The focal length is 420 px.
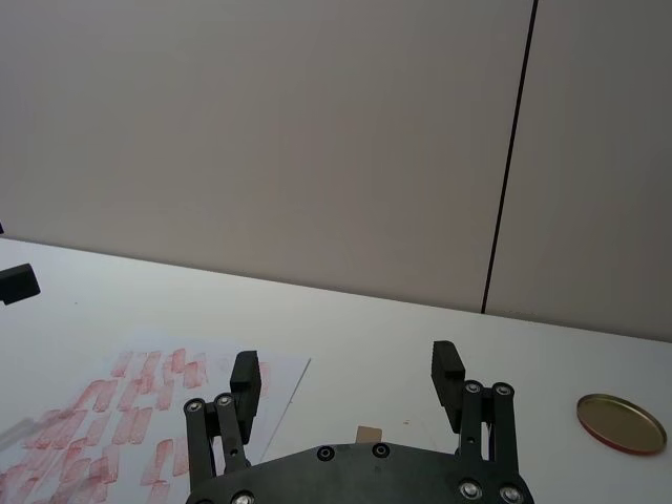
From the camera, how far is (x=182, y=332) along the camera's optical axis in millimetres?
471

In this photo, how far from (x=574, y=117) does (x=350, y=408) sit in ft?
1.169

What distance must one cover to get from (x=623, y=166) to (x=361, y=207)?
0.275 meters

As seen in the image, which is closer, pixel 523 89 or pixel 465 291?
pixel 523 89

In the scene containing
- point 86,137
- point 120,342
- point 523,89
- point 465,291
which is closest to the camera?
point 523,89

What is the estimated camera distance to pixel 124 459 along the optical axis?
1.073 ft

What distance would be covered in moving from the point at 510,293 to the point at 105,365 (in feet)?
1.493

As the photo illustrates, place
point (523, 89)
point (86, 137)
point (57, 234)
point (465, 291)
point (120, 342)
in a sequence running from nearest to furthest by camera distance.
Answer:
point (523, 89)
point (120, 342)
point (465, 291)
point (86, 137)
point (57, 234)

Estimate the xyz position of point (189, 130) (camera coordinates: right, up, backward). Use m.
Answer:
(-0.190, 0.159, -0.537)

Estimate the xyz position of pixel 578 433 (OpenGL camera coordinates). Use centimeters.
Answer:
(20.8, -15.5, -35.0)

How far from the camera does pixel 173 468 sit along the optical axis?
0.320m

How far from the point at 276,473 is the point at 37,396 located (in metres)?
0.397

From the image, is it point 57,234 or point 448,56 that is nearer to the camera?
point 448,56

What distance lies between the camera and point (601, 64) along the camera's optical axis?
1.256ft

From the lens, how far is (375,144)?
47.3 cm

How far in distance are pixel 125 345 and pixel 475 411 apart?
41.8 cm

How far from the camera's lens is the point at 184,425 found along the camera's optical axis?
356mm

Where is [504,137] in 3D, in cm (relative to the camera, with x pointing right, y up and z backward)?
(17.7, 12.1, -43.0)

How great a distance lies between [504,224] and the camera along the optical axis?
1.520 feet

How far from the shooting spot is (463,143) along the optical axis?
0.444 metres

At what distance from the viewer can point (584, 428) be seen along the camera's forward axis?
1.164ft

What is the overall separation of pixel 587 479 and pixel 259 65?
1.667 ft

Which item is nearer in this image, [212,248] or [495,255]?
[495,255]
